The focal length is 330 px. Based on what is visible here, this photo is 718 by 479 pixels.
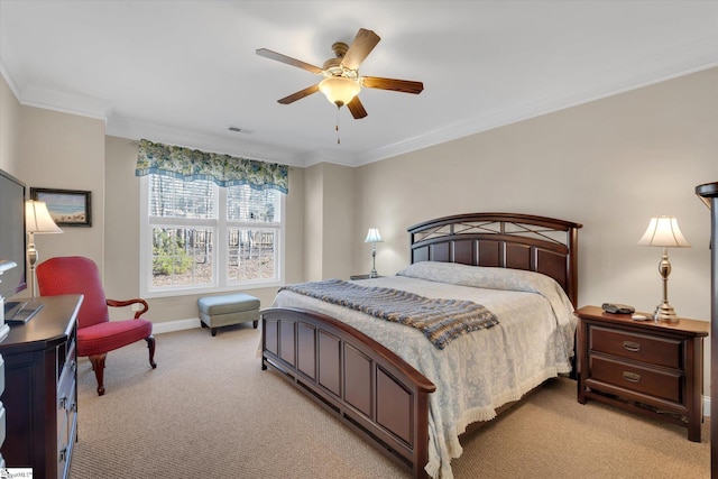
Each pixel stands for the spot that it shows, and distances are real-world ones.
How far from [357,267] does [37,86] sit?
4.31 metres

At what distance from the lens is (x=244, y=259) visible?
5160 millimetres

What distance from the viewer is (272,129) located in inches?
169

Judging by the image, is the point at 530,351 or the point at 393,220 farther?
the point at 393,220

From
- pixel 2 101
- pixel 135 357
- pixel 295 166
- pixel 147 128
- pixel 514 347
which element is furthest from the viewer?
pixel 295 166

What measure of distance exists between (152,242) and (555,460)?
4.73 meters

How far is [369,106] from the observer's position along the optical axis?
353cm

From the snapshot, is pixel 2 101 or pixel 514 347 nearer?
pixel 514 347

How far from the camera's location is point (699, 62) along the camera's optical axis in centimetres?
244

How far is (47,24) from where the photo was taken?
7.22 ft

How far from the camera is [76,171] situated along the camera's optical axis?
3395mm

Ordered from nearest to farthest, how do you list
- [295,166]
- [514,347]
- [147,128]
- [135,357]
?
[514,347]
[135,357]
[147,128]
[295,166]

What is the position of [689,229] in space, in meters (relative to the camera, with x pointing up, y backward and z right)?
(0.08, -2.48, 2.46)

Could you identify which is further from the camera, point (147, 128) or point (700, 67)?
point (147, 128)

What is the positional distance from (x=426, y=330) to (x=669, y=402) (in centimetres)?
183

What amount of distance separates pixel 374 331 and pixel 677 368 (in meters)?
2.01

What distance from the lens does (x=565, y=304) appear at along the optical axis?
9.54 feet

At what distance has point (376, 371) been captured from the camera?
6.50ft

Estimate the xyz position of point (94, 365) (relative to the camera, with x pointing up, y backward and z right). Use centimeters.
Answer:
(-103, -272, -216)

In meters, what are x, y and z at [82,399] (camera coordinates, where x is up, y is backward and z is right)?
(-1.27, -2.63, -2.19)

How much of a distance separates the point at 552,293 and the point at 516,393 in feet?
3.44

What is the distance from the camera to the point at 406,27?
7.26ft

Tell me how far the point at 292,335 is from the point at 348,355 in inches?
31.5
